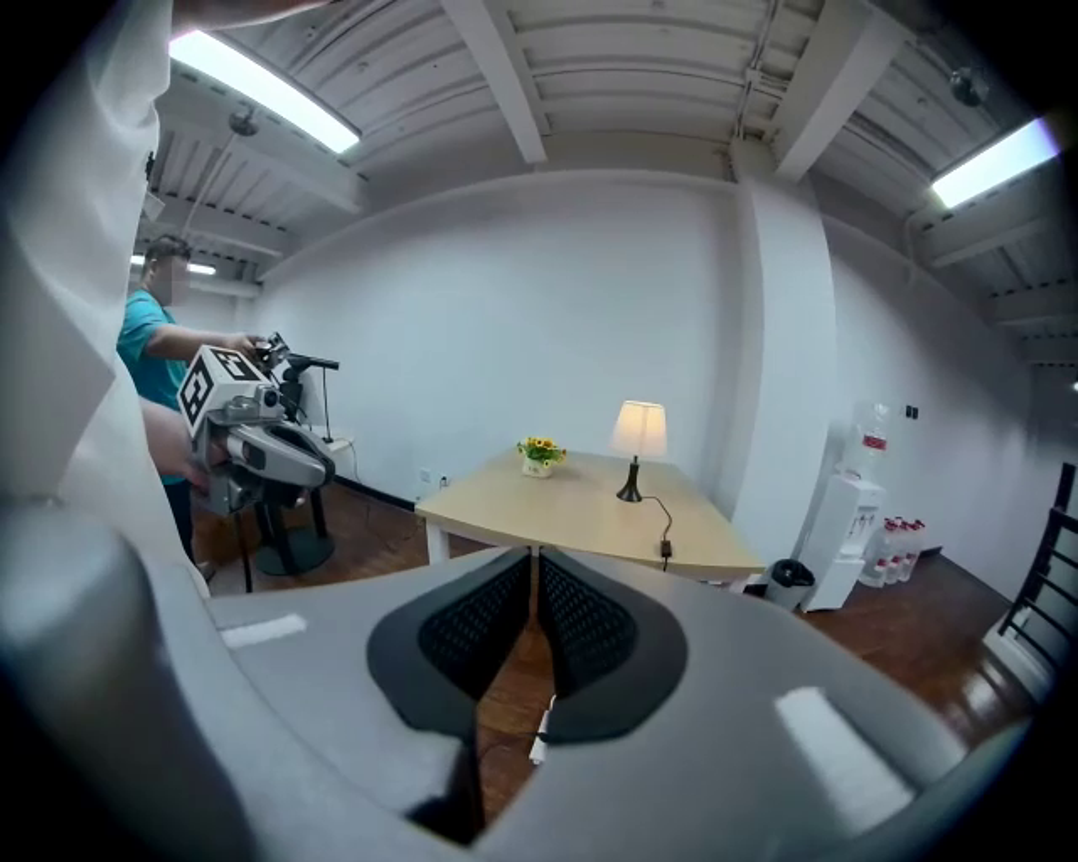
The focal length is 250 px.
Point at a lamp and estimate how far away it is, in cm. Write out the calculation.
Pixel: (642, 423)
Edge pixels: (620, 451), (664, 451)
Size in the image = 664 - 620 = 44 px
True size ≈ 14.8 cm
Distance from the camera = focal length × true size / size in the image = 250 × 14.8 / 44 = 84.1 cm
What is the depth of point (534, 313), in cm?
152.2
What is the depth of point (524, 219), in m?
1.440
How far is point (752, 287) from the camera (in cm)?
106.1
